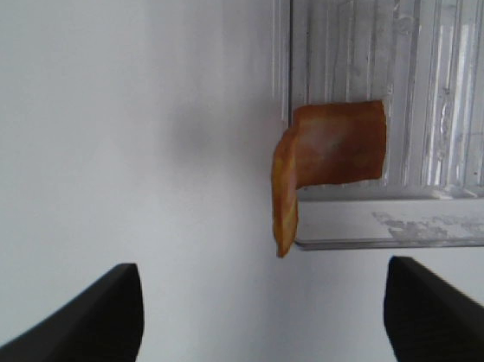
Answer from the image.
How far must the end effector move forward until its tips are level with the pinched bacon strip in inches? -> ~4.6 inches
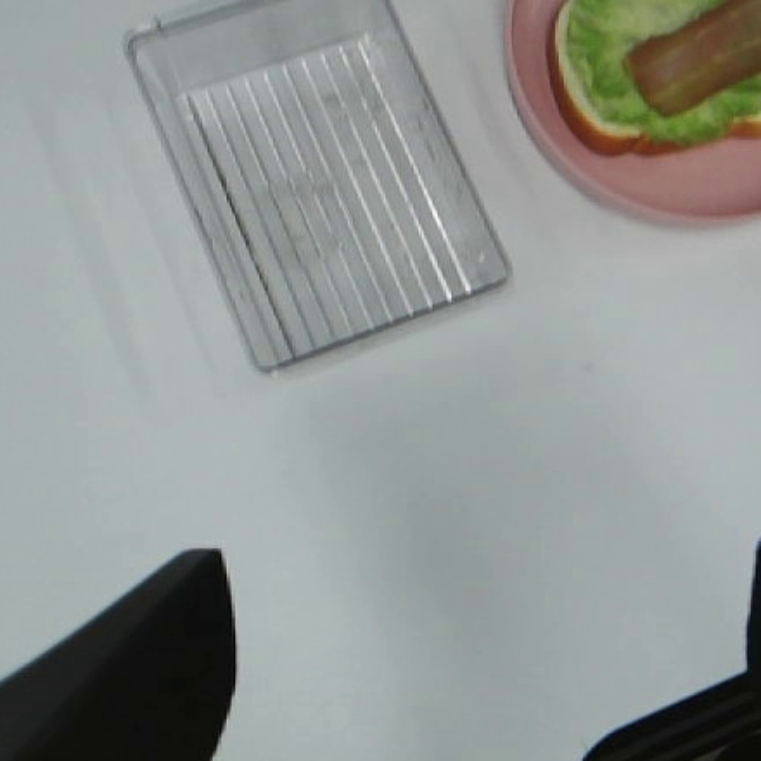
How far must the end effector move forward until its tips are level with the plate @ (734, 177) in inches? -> ~15.1 inches
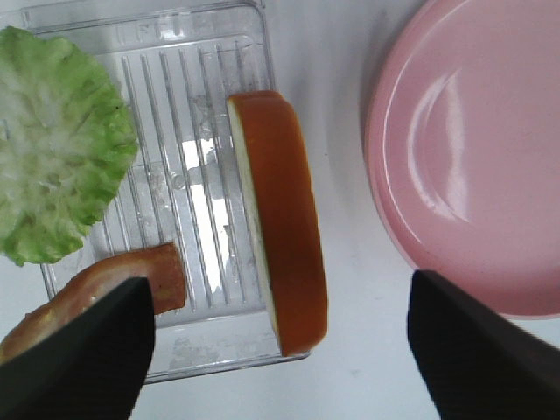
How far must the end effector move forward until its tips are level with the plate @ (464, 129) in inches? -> ~6.2 inches
